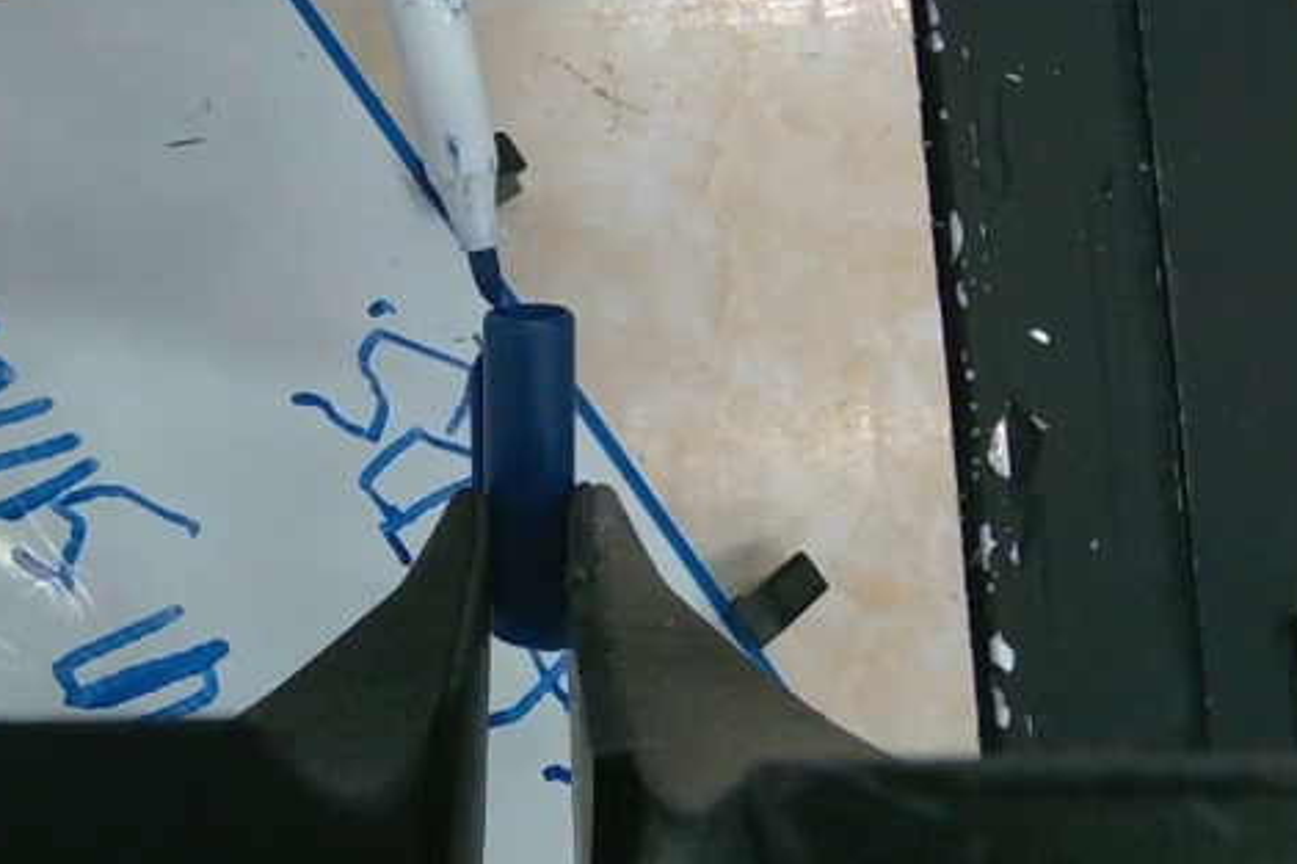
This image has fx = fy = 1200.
The dark blue pen cap seen at (528,396) width, in inches?
0.4 inches
Report the depth value at the dark blue pen cap seen at (528,396). Measure in inches.
5.4 inches
I'd like the real length of the dark blue pen cap seen at (528,396), please. Measure in inches.
1.6 inches
